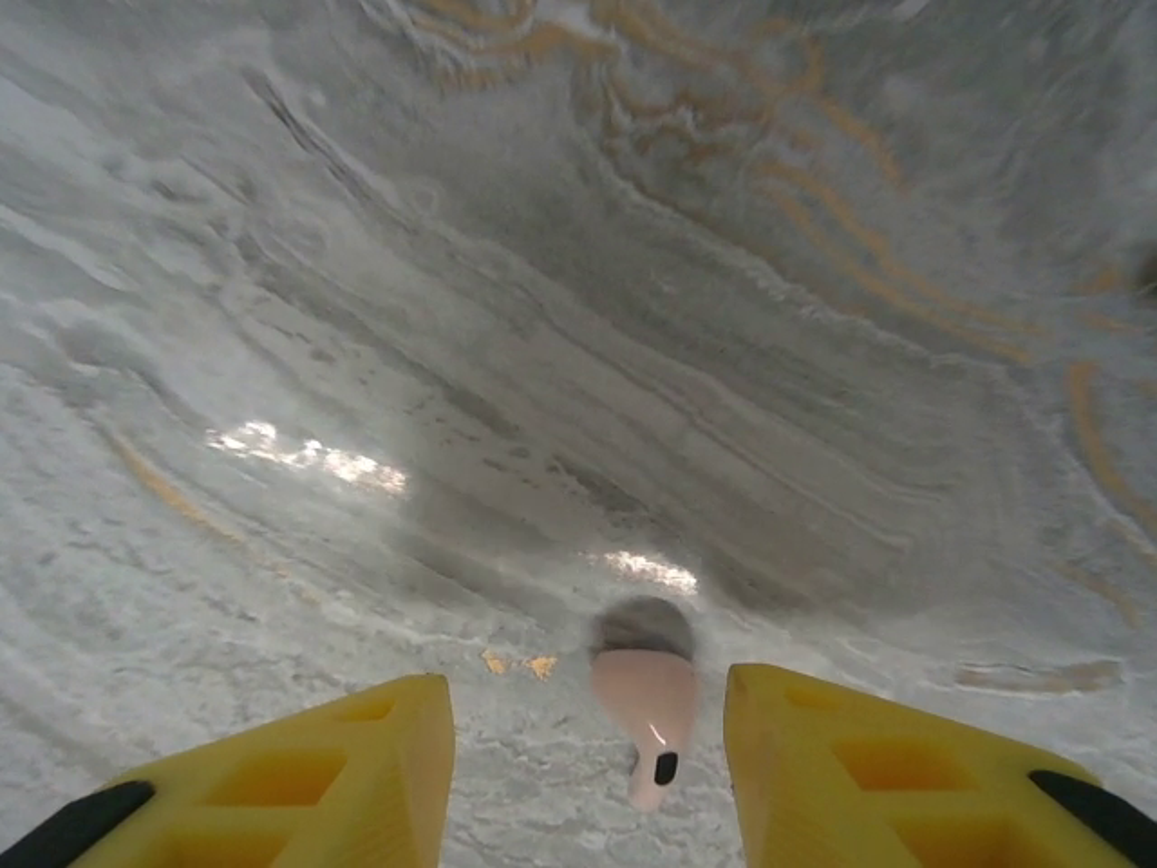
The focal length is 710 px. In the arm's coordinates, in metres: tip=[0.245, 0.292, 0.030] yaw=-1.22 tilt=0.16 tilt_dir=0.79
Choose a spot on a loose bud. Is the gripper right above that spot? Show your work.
Loose bud: pixel (646, 702)
Going straight down, the gripper lands at: (594, 650)
Gap right in the image ≈ 0.008 m
Gap up in the image ≈ -0.006 m
Image right, in the arm's axes = (cos(yaw), sin(yaw)) = (cos(-1.22), sin(-1.22)) = (0.344, -0.939)
Image up, in the arm's axes = (-sin(yaw), cos(yaw)) = (0.939, 0.344)
Move = gap right × image right + gap up × image up = 0.008 × (0.344, -0.939) + (-0.006) × (0.939, 0.344) = (-0.003, -0.010) m
Goal = tip + move = (0.245, 0.292) + (-0.003, -0.010) = (0.242, 0.282) m
Length of the move = √((-0.003)² + (-0.010)²) = 0.010 m
Lined up (within 0.02 m)? 0.010 < 0.02, so yes
